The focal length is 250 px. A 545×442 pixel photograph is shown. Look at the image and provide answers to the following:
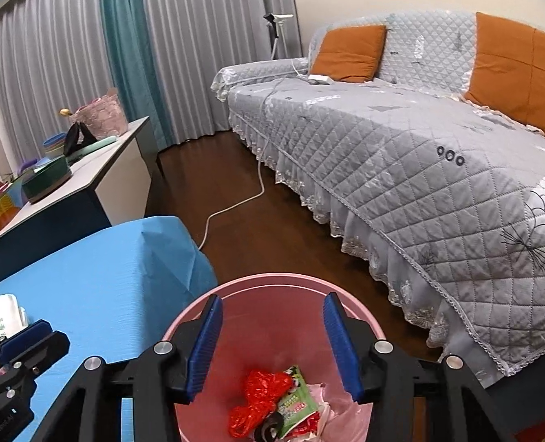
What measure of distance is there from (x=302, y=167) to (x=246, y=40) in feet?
6.111

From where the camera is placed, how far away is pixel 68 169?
455 millimetres

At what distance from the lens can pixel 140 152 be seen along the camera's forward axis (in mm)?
891

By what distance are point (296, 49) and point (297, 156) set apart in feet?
6.058

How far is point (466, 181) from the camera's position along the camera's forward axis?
0.256 meters

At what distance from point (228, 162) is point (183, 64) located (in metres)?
1.147

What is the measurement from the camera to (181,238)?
0.509 meters

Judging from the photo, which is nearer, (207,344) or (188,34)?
(207,344)

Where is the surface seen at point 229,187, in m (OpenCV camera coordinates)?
(-0.209, -0.166, 1.212)

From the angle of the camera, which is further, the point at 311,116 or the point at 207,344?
the point at 311,116

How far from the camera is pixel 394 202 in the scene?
0.416 m

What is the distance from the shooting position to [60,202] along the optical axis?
0.356 metres

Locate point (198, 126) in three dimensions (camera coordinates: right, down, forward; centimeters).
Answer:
(-67.0, -87.6, 211.2)

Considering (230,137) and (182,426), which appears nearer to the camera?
(182,426)

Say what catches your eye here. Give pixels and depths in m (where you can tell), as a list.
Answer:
- green snack packet [297, 400]: 0.334 m
- black band [268, 427]
- blue-covered table [101, 282]: 0.294 m
- crumpled red plastic bag [258, 396]: 0.338 m
- white packet [3, 319]

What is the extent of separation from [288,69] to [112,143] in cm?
138.2

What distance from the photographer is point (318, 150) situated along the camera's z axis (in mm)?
633

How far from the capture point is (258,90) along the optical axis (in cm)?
111.4
